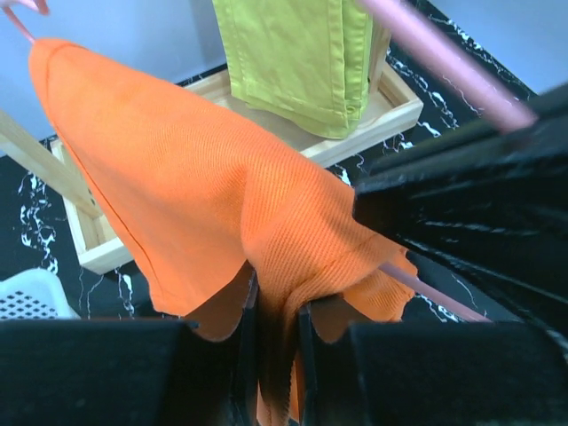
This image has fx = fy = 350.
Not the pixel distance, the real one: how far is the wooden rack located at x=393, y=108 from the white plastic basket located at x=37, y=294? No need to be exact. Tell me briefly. About 567 millimetres apart.
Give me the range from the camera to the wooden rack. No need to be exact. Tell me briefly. The wooden rack sits about 550 millimetres away.
